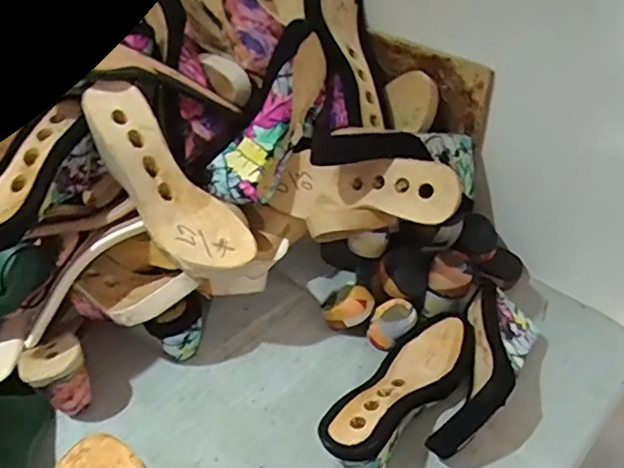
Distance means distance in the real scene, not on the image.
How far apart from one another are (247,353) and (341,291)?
13.5 cm

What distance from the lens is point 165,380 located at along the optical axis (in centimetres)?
65.9

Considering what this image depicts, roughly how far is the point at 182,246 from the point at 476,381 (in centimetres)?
33.3

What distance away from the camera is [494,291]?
26.06 inches

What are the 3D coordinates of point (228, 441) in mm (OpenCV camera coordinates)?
(-87, 217, 600)

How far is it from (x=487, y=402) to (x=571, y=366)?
0.156 meters

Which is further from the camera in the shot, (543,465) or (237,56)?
(237,56)

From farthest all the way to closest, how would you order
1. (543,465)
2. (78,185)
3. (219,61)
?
(219,61), (78,185), (543,465)

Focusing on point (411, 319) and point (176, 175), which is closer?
point (176, 175)

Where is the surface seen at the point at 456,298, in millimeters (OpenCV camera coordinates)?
(171, 77, 678)

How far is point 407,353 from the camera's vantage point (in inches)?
25.26

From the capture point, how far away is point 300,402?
624mm

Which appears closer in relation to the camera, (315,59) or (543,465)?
(543,465)

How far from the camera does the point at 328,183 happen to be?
0.664m

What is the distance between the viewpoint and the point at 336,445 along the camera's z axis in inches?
19.93

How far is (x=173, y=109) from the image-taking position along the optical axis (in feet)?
2.152

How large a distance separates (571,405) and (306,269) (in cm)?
35.8

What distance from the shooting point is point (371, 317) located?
0.678 m

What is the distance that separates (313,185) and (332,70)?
142 mm

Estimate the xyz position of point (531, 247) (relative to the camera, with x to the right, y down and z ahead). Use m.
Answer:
(0.332, 0.020, 0.870)

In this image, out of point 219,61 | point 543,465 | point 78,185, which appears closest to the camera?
point 543,465

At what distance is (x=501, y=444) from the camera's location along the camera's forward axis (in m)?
0.584

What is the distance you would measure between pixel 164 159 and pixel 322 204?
184 mm
